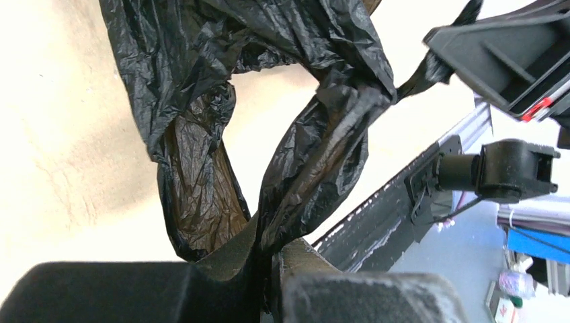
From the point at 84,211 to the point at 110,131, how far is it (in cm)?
5.8

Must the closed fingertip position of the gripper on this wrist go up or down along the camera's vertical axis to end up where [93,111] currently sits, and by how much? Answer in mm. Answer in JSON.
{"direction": "up", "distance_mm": 61}

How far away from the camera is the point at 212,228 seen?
0.16m

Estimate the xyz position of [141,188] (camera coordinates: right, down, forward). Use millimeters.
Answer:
(-112, 18, 217)

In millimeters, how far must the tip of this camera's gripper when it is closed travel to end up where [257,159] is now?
139

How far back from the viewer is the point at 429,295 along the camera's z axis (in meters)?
0.03

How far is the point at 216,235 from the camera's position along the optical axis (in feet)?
0.53

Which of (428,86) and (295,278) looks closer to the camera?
(295,278)

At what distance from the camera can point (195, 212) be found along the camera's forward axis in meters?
0.16

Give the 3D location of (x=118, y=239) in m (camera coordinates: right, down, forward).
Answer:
(-0.124, 0.055, 0.208)

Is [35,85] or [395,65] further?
[395,65]

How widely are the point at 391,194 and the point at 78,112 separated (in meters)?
0.38

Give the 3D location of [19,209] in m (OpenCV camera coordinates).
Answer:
(-0.165, 0.028, 0.175)

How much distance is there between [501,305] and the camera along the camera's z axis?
27.50 inches

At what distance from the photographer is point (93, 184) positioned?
7.79 inches

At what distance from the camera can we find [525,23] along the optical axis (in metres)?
0.19

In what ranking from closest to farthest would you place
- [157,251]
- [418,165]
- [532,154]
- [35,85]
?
[35,85], [157,251], [532,154], [418,165]

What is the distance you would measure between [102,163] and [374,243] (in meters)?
0.33

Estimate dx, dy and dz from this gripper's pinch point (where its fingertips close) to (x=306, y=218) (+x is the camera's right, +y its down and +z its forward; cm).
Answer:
(1.4, -0.6, -4.8)

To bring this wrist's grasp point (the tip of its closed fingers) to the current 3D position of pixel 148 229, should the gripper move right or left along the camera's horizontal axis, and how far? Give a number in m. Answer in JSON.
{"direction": "left", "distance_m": 0.101}

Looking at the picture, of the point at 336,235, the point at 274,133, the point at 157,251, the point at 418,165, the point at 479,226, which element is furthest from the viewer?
the point at 479,226

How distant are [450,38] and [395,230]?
0.30 meters

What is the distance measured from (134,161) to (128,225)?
4.7 centimetres

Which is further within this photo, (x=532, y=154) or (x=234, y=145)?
(x=532, y=154)

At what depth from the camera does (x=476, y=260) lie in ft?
2.09

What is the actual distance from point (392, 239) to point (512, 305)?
557mm

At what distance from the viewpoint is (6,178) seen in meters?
0.17
